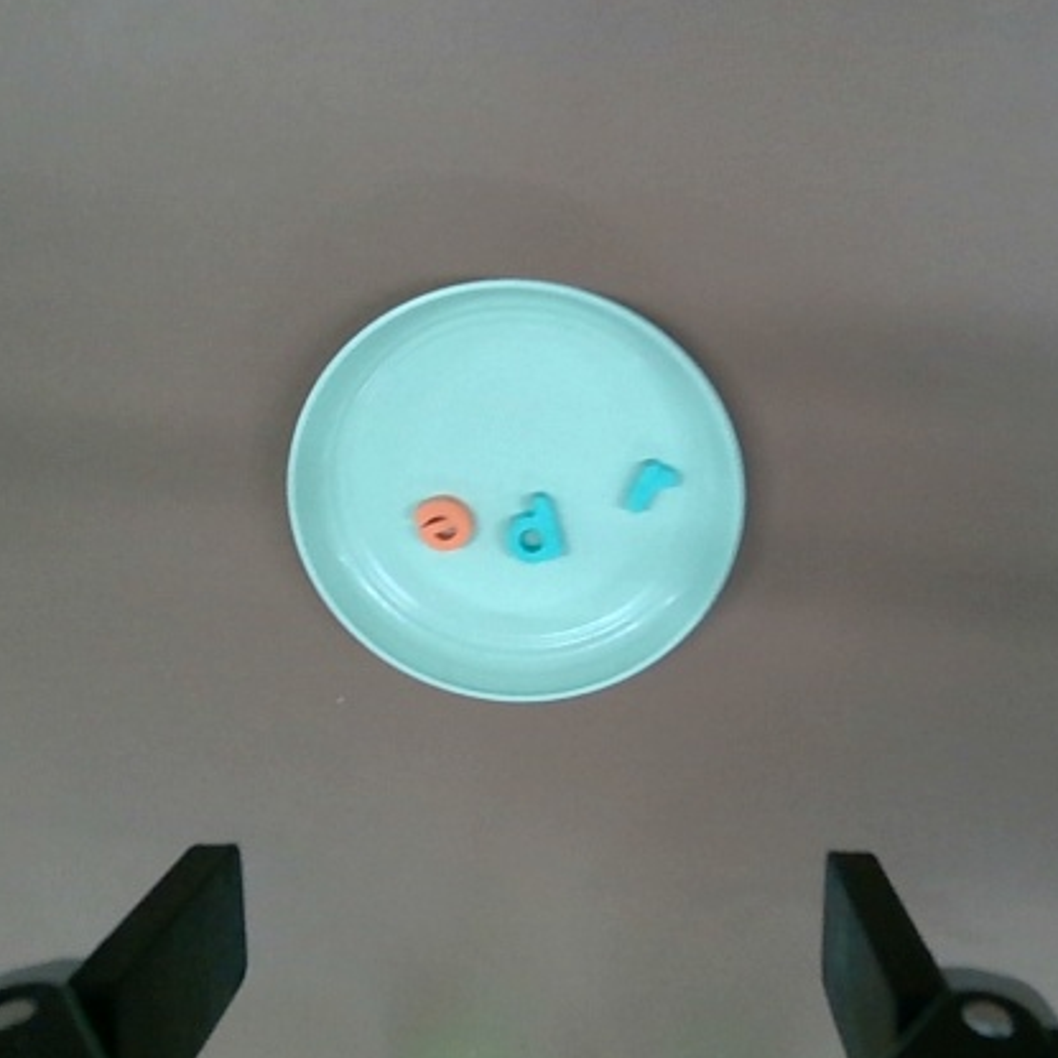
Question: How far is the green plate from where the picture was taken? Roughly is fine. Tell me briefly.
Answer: It's roughly 0.43 m from the lens.

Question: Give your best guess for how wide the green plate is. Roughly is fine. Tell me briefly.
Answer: Around 0.20 m across.

